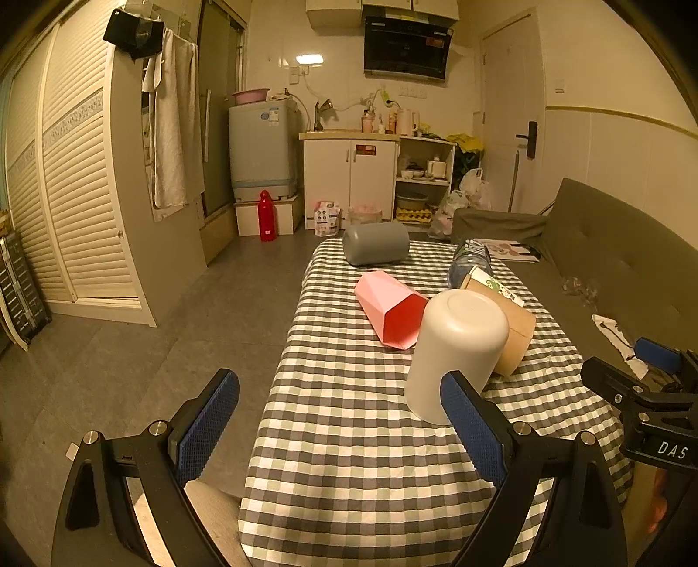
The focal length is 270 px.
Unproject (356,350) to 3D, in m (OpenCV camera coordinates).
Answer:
(0.019, 0.055, 0.284)

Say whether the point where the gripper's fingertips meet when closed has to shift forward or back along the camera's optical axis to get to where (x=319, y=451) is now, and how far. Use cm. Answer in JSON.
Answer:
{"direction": "forward", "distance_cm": 5.3}

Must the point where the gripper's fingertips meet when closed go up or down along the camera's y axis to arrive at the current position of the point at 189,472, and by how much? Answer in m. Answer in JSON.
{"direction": "down", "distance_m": 0.018}

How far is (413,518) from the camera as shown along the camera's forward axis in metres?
0.132

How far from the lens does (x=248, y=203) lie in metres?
1.902

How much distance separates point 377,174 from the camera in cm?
187.0

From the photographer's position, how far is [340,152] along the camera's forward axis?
1.787 meters

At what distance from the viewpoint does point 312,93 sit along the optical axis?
183.4cm

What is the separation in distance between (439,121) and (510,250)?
160.2 cm

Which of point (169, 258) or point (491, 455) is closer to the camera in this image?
point (491, 455)

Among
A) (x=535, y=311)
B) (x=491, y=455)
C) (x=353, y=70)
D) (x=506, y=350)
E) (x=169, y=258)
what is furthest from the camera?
(x=353, y=70)

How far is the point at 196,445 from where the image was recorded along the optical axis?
0.222 feet

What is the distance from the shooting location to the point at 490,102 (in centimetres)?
151.5

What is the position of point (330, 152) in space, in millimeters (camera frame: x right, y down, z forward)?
(-61, -1083, 1789)

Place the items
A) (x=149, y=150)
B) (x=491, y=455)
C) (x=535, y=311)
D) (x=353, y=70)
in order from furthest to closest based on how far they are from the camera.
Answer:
(x=353, y=70) > (x=149, y=150) > (x=535, y=311) > (x=491, y=455)

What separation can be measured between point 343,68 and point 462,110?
1123 mm

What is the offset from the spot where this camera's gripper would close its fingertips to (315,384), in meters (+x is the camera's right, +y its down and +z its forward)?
(-0.022, 0.046, 0.111)

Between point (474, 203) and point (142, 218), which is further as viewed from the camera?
point (474, 203)

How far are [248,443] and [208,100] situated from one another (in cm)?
187.6

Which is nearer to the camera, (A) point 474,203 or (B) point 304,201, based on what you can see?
(A) point 474,203

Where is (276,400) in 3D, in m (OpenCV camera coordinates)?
(-0.056, 0.091, 0.225)

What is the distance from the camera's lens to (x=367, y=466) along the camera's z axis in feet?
0.565

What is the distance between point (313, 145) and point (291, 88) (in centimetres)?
74.5

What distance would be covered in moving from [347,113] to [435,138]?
0.781 metres

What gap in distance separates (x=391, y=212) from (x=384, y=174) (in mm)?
313

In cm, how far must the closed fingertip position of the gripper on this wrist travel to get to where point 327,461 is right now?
10.0

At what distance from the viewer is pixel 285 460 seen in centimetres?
17.5
